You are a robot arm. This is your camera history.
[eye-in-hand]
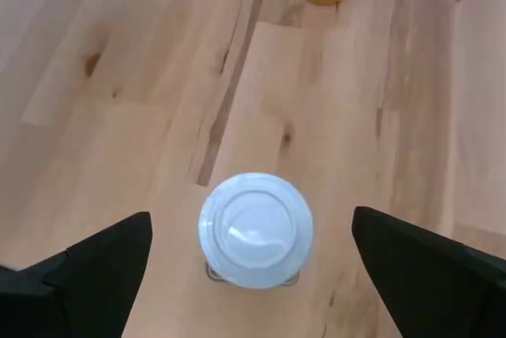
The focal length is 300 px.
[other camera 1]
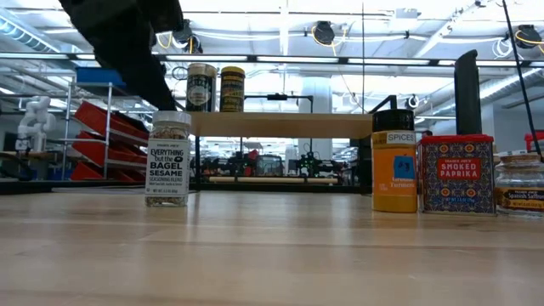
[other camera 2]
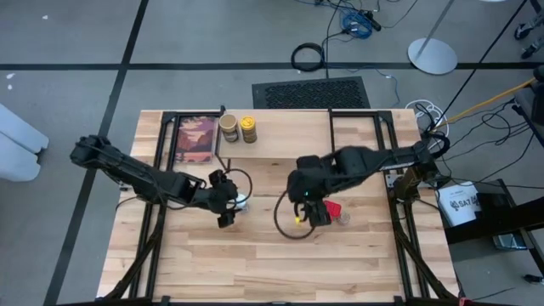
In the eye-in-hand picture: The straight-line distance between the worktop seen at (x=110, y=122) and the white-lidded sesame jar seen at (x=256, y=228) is 18.8 centimetres.
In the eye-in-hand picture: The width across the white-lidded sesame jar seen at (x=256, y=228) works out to 4.4 centimetres.
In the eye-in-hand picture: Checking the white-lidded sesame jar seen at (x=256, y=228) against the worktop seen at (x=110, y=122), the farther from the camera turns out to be the worktop.
